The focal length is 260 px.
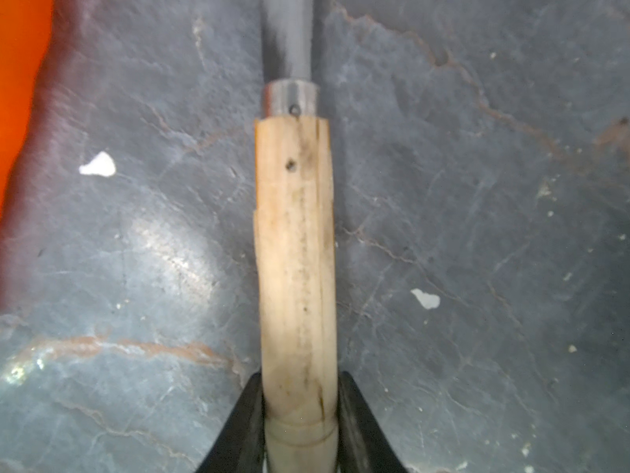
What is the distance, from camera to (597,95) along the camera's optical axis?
9.4cm

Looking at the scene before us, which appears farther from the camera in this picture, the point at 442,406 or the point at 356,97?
the point at 442,406

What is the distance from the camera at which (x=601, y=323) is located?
109 millimetres

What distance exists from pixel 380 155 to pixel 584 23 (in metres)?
0.076

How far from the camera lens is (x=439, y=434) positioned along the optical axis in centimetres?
10.9

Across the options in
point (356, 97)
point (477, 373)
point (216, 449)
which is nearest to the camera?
point (216, 449)

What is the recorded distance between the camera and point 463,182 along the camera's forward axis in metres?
0.093

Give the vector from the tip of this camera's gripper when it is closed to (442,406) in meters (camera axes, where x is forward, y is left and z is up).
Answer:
(0.011, -0.054, -0.012)

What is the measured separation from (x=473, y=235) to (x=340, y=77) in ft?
0.222

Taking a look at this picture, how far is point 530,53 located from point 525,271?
0.225ft

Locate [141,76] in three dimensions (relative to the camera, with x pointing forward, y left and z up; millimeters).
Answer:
(76, 52, 44)

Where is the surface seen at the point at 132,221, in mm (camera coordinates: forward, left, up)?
(82, 59, 5)

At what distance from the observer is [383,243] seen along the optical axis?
3.67 inches

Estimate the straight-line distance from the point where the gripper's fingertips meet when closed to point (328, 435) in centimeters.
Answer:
2.0

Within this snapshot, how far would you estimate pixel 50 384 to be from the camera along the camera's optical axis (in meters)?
0.087

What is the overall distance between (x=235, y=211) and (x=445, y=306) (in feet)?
0.267

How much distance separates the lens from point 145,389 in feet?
0.300

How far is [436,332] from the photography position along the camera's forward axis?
10.1cm

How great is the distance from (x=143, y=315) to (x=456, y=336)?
0.370ft

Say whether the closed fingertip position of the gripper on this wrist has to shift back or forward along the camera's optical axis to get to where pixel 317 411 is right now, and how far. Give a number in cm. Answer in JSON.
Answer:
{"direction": "back", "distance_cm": 2.0}

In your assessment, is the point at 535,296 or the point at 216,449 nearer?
the point at 216,449

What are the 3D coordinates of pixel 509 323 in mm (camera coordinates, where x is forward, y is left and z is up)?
(104, -73, -31)

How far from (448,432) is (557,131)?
0.111m

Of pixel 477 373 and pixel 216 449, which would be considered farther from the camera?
pixel 477 373

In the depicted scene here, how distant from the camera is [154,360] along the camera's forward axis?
0.295 ft

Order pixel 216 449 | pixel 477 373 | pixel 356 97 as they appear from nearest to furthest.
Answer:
pixel 216 449 < pixel 356 97 < pixel 477 373

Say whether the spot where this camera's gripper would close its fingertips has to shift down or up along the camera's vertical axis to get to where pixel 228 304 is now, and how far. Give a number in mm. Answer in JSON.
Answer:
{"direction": "up", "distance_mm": 29}
